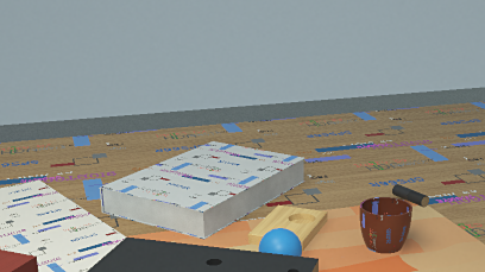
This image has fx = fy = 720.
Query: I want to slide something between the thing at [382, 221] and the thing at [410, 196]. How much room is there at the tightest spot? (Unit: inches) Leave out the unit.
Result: 4
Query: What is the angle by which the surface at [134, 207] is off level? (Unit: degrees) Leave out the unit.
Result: 90
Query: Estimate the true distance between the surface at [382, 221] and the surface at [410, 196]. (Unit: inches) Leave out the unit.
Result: 6
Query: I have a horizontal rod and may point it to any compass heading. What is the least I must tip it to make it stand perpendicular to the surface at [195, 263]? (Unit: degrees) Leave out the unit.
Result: 90
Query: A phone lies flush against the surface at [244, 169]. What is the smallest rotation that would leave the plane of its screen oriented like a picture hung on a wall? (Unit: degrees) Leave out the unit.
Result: 90
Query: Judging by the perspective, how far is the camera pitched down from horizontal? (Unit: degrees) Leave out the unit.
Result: 16
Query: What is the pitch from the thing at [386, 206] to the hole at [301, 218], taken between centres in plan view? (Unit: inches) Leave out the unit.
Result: 4
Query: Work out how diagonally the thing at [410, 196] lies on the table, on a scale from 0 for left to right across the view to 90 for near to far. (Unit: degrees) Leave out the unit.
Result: 58
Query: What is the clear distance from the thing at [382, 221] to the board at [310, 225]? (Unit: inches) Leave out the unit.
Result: 2
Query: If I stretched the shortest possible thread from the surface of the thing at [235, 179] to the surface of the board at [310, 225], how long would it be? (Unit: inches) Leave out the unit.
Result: 1
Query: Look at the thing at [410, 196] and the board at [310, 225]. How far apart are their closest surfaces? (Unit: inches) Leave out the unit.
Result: 4
